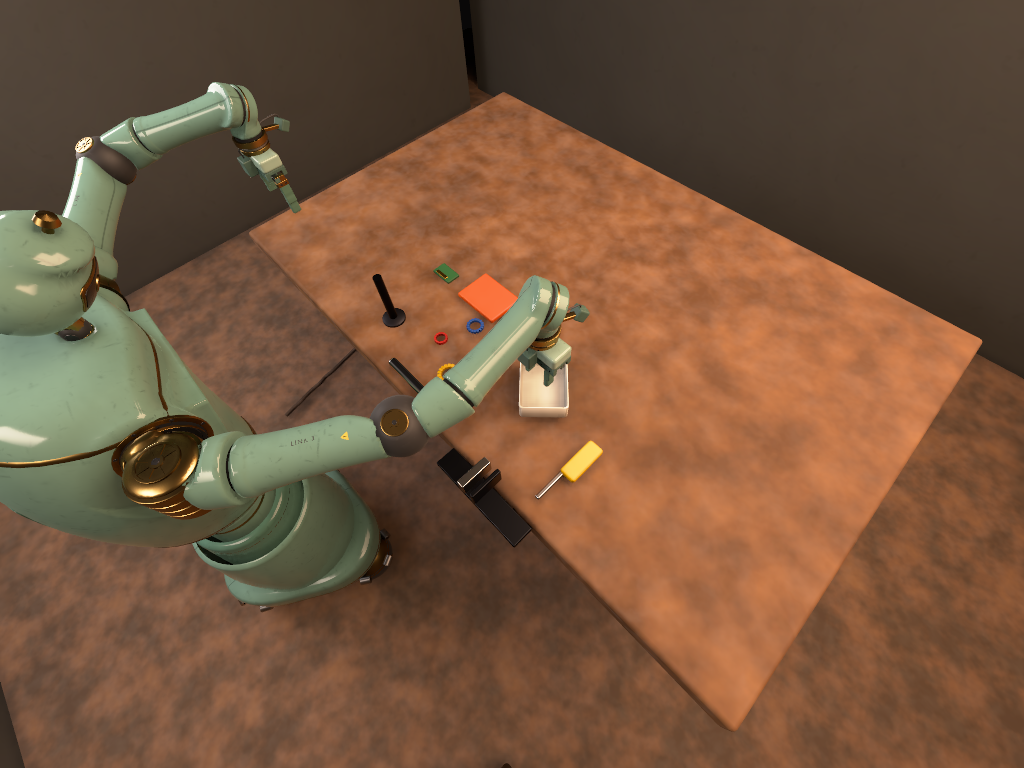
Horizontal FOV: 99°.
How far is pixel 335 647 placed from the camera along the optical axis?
57.31 inches

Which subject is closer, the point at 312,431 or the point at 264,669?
the point at 312,431

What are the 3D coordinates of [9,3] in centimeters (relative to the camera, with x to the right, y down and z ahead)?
(-171.0, -129.5, 149.1)

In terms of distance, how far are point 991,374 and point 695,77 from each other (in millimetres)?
1846

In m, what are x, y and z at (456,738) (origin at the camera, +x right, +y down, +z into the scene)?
(-0.168, 1.072, 1.325)

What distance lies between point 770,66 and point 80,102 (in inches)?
110.39

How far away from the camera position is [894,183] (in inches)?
69.48

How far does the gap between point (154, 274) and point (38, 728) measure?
6.393 feet

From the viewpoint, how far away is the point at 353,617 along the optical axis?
1498 millimetres

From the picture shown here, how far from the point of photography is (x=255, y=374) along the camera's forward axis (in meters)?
2.010

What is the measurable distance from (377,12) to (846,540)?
2.982 meters

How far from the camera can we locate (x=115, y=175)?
2.939 ft

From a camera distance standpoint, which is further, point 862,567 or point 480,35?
point 480,35

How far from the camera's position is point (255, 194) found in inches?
95.33

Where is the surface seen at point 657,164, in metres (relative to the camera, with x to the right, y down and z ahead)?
(0.829, -1.251, 2.498)

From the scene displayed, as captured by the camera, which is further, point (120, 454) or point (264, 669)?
point (264, 669)

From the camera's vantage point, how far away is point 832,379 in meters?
0.931

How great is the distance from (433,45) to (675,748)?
3.489 metres

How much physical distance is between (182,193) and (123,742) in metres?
2.256

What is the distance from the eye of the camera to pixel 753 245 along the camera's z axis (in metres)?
1.135

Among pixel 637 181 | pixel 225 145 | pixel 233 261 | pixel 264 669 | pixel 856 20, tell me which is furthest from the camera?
pixel 233 261

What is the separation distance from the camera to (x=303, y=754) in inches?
51.93

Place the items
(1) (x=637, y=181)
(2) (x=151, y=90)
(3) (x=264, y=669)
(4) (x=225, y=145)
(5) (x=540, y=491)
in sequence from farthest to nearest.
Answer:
1. (4) (x=225, y=145)
2. (2) (x=151, y=90)
3. (3) (x=264, y=669)
4. (1) (x=637, y=181)
5. (5) (x=540, y=491)
